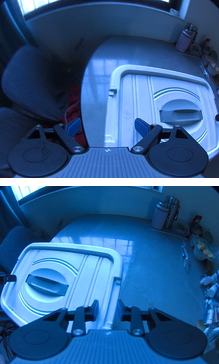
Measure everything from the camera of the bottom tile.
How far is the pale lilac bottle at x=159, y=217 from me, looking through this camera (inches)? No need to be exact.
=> It's roughly 18 inches from the lens.
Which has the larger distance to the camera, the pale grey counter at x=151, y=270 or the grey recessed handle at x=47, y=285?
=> The pale grey counter is the farther one.
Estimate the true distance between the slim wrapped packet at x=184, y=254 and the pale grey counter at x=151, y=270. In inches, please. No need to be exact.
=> About 10 inches apart.
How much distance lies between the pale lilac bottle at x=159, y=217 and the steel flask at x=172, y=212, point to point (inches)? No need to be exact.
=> Roughly 4 inches in a straight line.
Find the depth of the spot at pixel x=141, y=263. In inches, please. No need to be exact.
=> The camera is 17 inches from the spot at pixel x=141, y=263.
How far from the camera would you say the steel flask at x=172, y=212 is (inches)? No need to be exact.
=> About 17 inches.
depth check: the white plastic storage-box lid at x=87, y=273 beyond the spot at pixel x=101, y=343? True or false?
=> true
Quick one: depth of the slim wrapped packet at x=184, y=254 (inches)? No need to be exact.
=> Around 17 inches.
